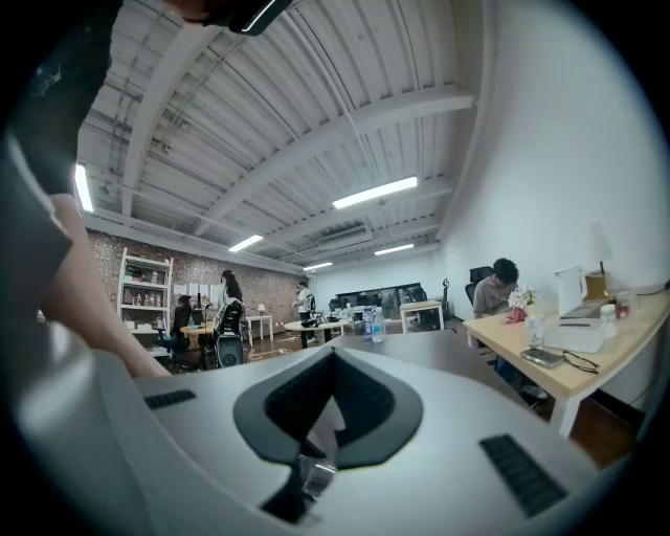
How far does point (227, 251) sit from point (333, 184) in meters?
3.379

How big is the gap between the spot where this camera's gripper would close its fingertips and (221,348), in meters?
2.090

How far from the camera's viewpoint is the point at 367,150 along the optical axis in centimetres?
195.4

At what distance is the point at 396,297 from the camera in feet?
16.622

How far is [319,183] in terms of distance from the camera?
254.7 centimetres

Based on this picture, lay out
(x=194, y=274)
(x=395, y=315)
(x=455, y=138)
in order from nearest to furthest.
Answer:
1. (x=455, y=138)
2. (x=194, y=274)
3. (x=395, y=315)

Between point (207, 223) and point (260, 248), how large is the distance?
1708 millimetres

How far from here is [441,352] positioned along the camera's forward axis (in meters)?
0.549

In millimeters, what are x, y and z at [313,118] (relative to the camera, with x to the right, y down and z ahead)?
(-262, -1699, 1431)

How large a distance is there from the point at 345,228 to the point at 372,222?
2.387ft

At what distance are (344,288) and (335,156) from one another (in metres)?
4.069

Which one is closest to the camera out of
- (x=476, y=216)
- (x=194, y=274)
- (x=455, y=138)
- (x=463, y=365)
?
(x=463, y=365)

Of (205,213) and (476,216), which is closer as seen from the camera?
(476,216)

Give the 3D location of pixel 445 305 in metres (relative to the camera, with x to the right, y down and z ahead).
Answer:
(2.300, 0.834, 2.896)

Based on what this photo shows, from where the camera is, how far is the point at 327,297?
213.93 inches

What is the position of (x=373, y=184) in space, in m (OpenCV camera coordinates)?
(0.676, -1.478, 2.667)

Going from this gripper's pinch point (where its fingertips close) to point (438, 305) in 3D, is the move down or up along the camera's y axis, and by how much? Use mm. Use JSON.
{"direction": "down", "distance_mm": 655}

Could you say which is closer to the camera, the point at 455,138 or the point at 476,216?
the point at 455,138

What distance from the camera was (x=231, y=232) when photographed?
3.556m

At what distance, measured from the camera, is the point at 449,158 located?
2.035 m

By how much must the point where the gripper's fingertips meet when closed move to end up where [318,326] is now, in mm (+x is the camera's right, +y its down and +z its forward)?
(-200, 668, 1701)

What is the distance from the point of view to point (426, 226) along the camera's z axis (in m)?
3.982

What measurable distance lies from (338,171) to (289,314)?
500.6 cm

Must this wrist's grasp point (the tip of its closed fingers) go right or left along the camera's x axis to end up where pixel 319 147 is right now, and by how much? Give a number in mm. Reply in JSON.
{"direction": "left", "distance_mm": 180}

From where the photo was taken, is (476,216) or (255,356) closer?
(476,216)

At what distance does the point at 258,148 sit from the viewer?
66.24 inches

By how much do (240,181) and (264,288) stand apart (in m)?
3.642
